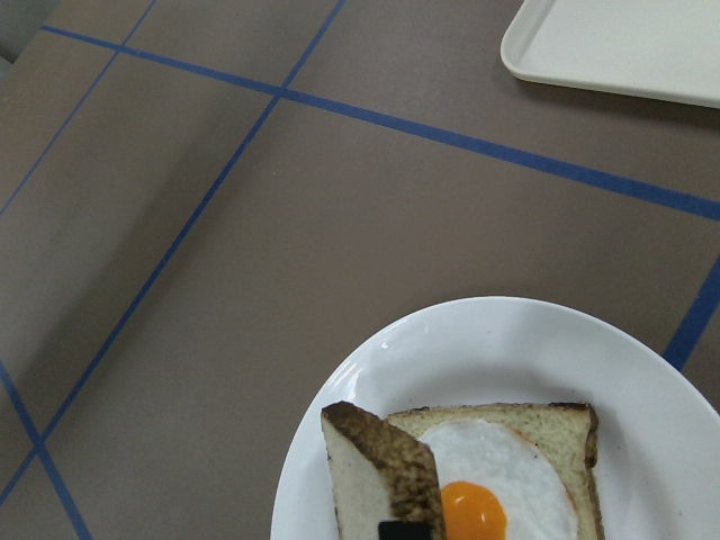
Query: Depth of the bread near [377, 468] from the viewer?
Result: 15 cm.
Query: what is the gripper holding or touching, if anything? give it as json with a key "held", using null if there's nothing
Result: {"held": "slice of bread"}
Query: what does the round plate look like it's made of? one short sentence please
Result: it looks like glossy white ceramic or something similar.
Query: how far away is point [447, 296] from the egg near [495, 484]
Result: 13 cm.
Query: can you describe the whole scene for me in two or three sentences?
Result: a round white plate sits on a brown surface crossed by blue lines, with a fried egg on a slice of bread. another slice of bread is tilted up over the left side of the egg, with a dark gripper tip at its lower edge. part of an off-white tray shows in the top right corner.
